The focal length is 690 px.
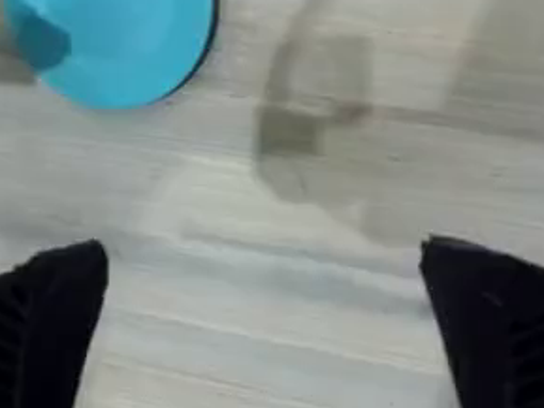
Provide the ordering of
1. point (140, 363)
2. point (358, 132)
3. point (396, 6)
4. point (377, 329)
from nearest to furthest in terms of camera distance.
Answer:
1. point (396, 6)
2. point (358, 132)
3. point (377, 329)
4. point (140, 363)

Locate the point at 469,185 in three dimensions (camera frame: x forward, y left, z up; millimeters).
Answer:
(367, -105, 10)

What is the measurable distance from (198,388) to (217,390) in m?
0.012

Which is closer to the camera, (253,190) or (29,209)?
(253,190)

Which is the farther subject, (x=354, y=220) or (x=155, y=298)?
(x=155, y=298)

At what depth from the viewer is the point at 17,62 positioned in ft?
1.269

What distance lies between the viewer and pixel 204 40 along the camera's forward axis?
0.358 m

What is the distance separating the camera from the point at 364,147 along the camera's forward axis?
370mm

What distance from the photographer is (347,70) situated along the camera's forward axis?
1.177 feet

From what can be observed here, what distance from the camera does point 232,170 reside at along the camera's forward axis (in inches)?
15.18

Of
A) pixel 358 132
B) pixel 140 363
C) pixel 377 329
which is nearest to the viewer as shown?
pixel 358 132

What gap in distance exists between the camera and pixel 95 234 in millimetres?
412

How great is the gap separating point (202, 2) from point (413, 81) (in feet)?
0.378

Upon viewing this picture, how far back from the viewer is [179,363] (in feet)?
1.411

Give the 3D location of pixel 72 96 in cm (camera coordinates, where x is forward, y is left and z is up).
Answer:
(38.0, 11.0, 5.9)

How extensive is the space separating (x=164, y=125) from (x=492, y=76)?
175mm

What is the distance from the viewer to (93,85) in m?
0.376

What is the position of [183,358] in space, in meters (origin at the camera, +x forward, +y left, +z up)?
(0.429, 0.055, -0.097)

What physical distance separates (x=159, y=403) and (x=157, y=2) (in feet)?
0.815

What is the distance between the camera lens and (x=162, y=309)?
0.420 metres

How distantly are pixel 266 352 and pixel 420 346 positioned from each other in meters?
0.092

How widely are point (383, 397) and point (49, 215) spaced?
0.751 feet

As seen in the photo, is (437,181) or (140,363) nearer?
(437,181)
